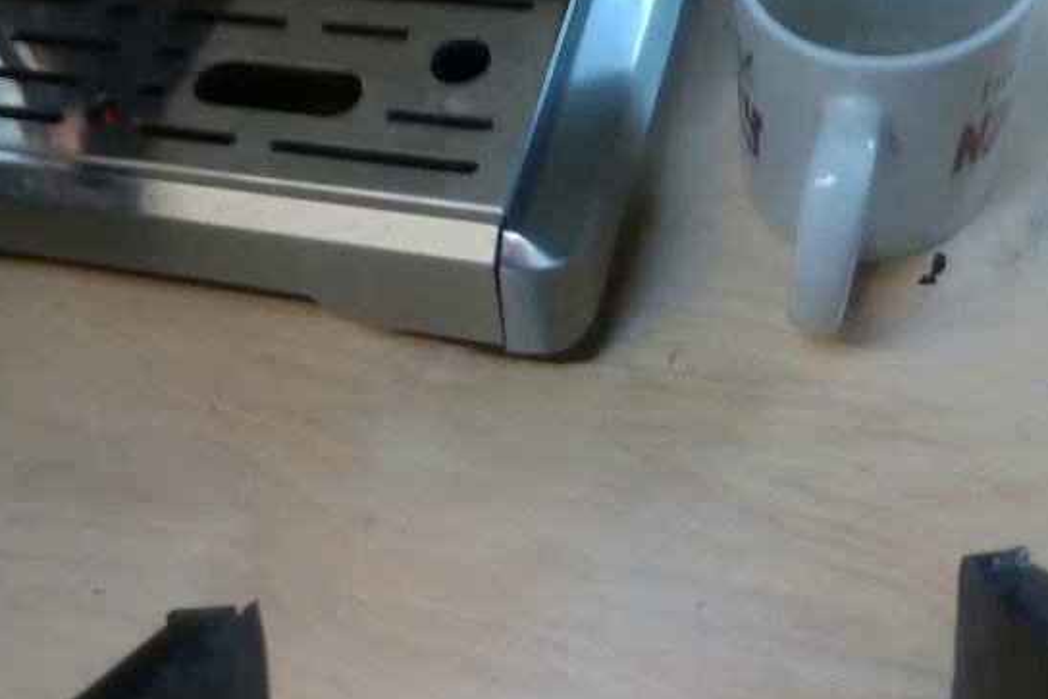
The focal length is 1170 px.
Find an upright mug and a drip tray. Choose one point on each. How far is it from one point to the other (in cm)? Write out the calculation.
Upright mug: at (896, 110), depth ≈ 31.2 cm
Drip tray: at (241, 226), depth ≈ 35.8 cm
Difference across the image ≈ 18.8 cm
Depth difference = 35.8 - 31.2 = 4.6 cm
Total distance = sqrt(difference across the image^2 + depth difference^2) = sqrt(18.8^2 + 4.6^2) = 19.4 cm
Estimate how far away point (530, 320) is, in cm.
35.4
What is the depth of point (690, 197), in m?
0.405
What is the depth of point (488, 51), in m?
0.371
